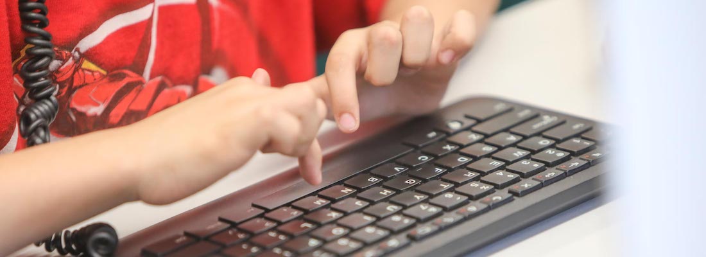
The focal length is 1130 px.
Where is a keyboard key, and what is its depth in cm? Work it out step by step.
Position in the image: (334, 174)
Endpoints: (253, 205), (409, 148)
Apparent size = sqrt((409 - 253)^2 + (205 - 148)^2) = 166 px
Actual size ≈ 10.0 cm
Distance = focal length * actual size / apparent size = 1130 * 10.0 / 166 = 68.1 cm
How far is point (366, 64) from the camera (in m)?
0.734
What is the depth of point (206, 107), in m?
0.644
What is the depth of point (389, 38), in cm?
70.9
